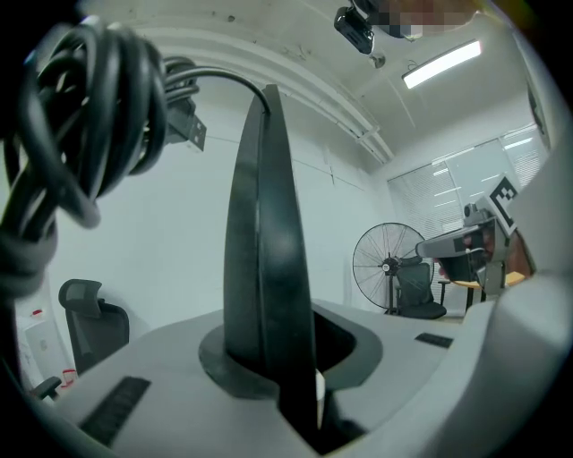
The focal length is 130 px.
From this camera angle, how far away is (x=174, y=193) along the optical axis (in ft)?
1.920

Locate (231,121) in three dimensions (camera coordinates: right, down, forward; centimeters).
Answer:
(-42.4, -81.7, 82.2)

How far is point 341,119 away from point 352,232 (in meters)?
1.319

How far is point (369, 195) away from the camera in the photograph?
2013 mm

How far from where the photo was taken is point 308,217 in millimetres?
1122

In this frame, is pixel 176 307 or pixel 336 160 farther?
pixel 336 160

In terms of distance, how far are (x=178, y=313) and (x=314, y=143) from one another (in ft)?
6.147

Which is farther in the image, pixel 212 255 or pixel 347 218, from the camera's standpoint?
pixel 347 218

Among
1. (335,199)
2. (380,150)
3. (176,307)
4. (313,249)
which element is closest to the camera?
(176,307)

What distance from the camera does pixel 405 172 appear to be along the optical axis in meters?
1.665

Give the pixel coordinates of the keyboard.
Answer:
(264, 260)

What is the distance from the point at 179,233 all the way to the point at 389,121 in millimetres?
3213

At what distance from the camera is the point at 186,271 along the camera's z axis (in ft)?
1.902

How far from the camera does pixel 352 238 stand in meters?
1.483

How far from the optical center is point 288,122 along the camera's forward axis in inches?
47.03

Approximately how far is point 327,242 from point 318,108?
1363 mm

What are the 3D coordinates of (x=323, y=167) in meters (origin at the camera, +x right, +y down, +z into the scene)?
(0.398, -0.671, 1.385)

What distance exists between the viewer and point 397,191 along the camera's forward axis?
5.966 feet
